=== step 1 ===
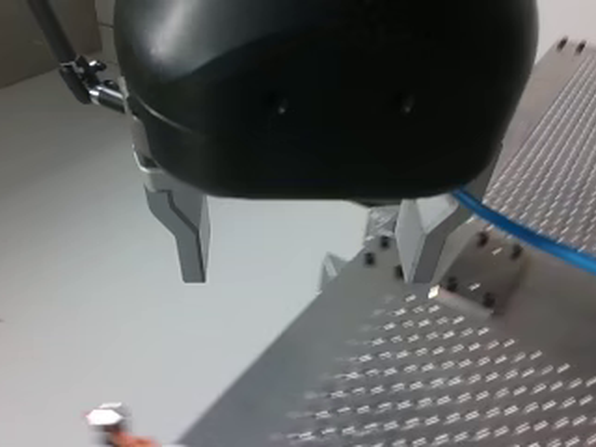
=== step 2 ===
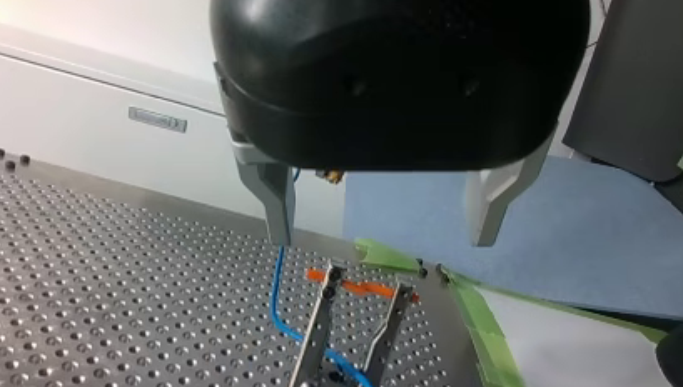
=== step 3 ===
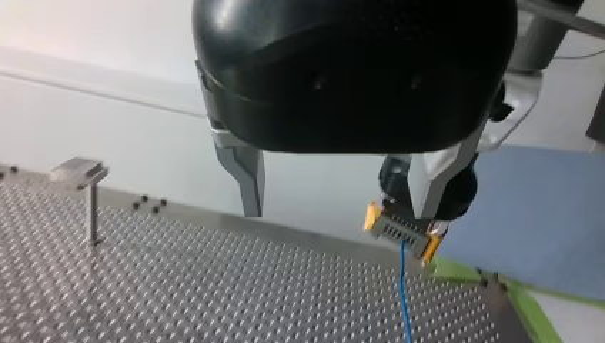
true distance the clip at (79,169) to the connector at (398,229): 0.3 metres
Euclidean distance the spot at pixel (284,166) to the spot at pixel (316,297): 0.6 metres
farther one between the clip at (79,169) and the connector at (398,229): the clip
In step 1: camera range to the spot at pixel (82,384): 1.2 metres
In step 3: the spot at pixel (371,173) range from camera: 1.1 metres
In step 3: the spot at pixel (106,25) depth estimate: 1.2 metres
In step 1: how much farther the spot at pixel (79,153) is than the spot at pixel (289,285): 0.5 metres
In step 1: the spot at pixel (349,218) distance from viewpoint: 1.8 metres
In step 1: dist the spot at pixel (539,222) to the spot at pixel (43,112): 2.2 metres
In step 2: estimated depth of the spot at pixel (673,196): 1.0 metres
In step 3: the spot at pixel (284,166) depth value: 1.1 metres
